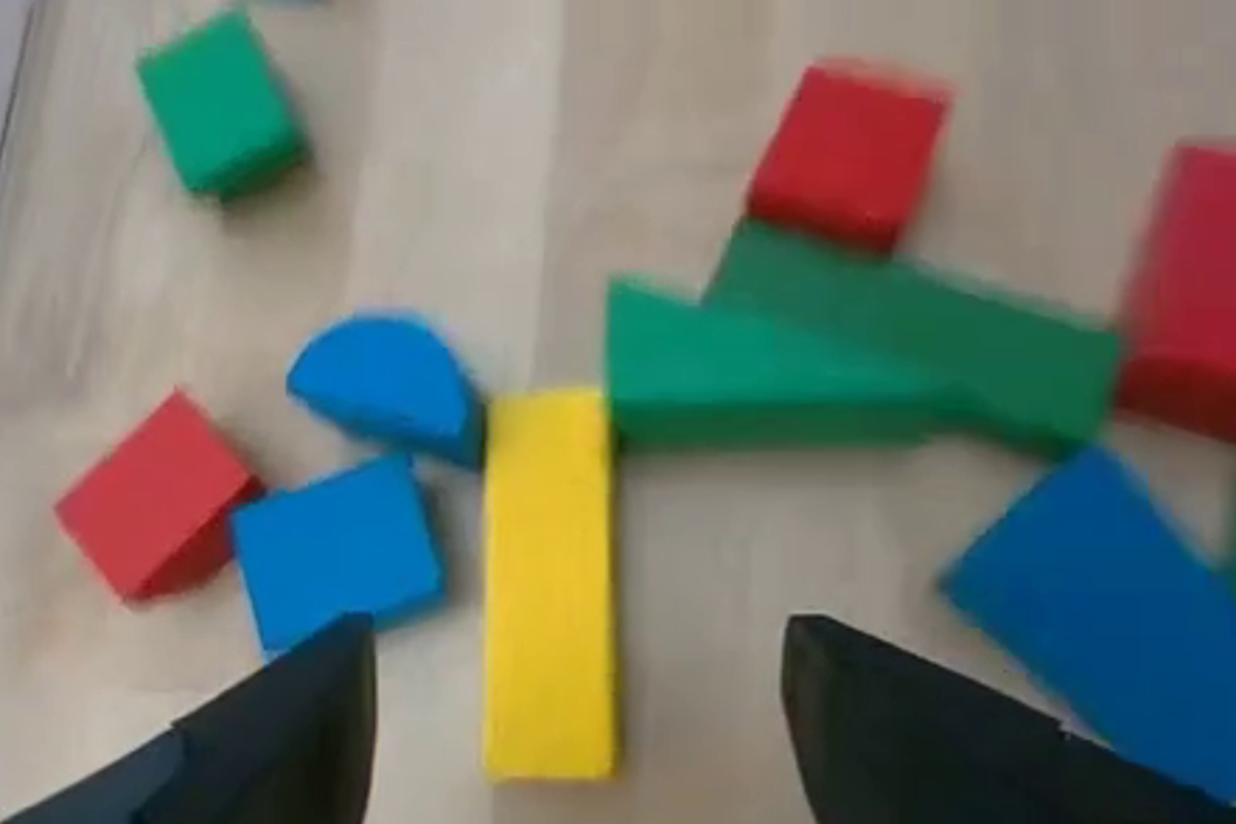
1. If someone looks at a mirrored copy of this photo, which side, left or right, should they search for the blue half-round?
Right
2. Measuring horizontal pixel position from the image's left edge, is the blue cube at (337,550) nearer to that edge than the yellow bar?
Yes
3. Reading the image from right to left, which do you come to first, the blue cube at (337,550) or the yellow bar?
The yellow bar
